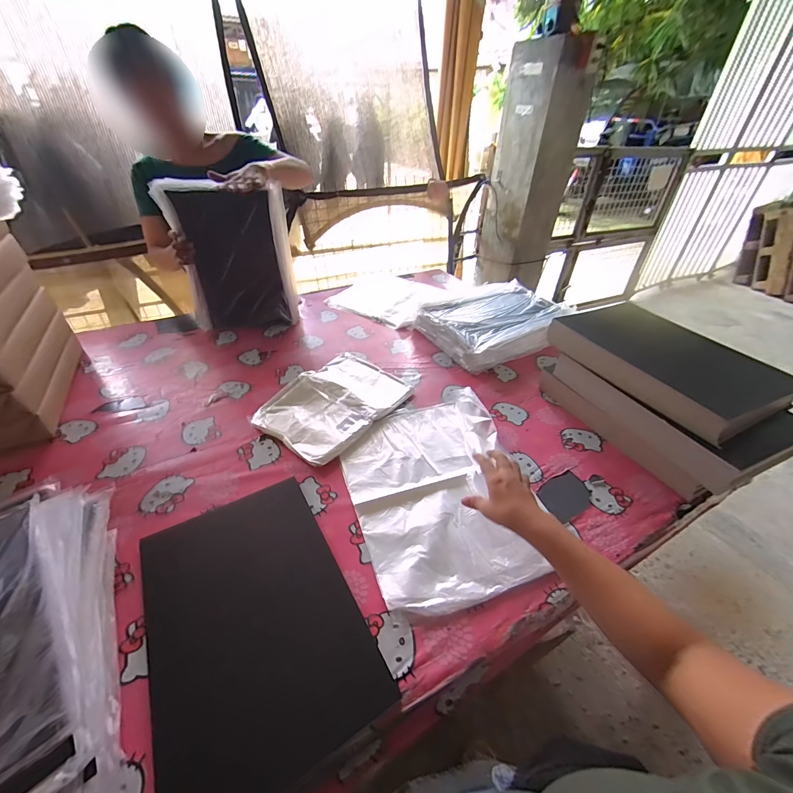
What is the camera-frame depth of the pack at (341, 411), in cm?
83.0
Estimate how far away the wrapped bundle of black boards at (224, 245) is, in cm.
100.7
